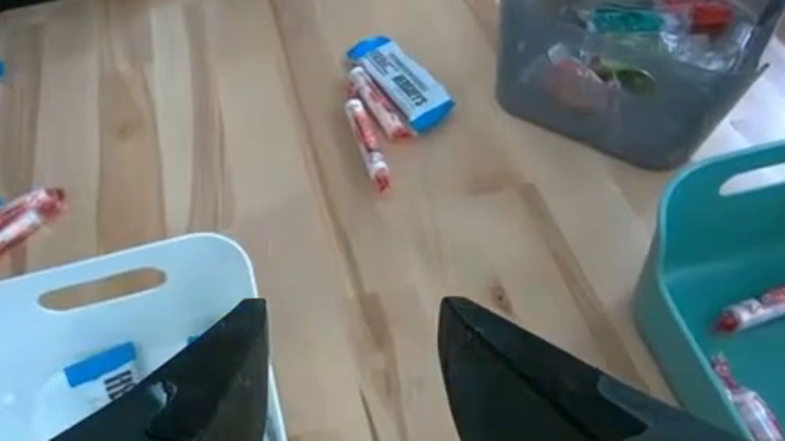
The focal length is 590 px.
The axial distance from the jaws to the teal bin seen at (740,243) is 18 cm.
Seen from the wrist camera, the teal bin is offset from the fingertips by 20 cm to the right.
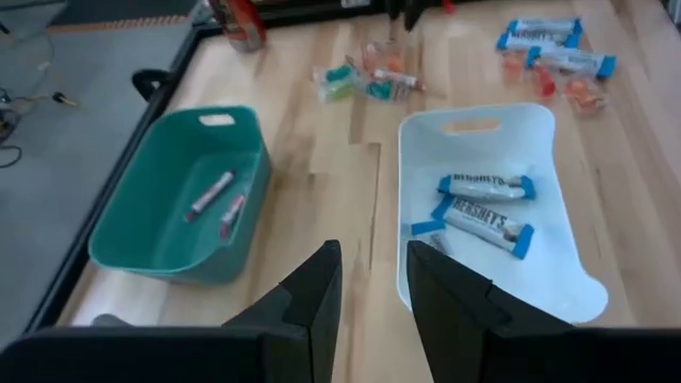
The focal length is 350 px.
The axial distance from the jaws to the teal bin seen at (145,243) is 26 cm.
Seen from the wrist camera, the slim candy stick seen at (218,186) is offset from the fingertips by 17 cm to the left.
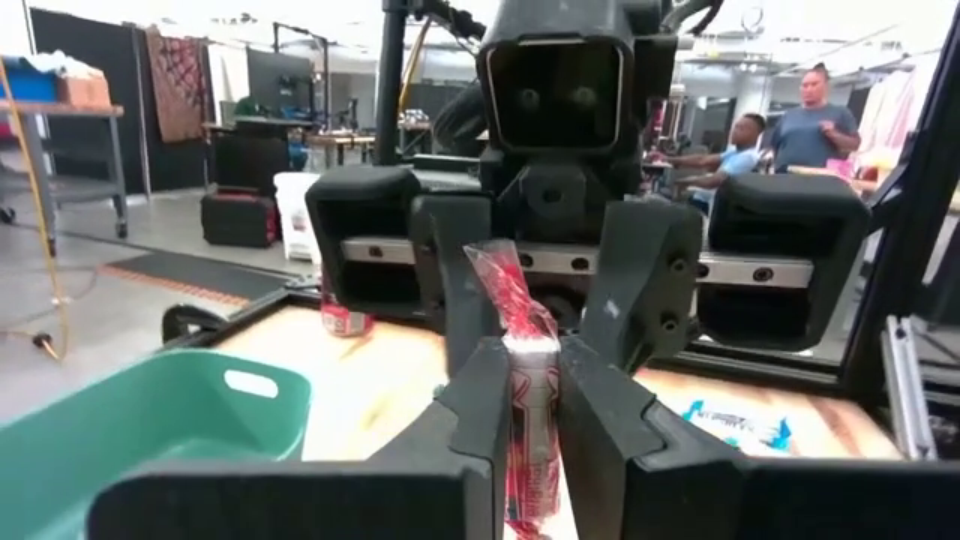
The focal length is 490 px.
The axial distance from the jaws to the teal bin seen at (201,404) is 23 cm.
Seen from the wrist camera, the teal bin seen at (201,404) is offset from the fingertips by 24 cm to the left.
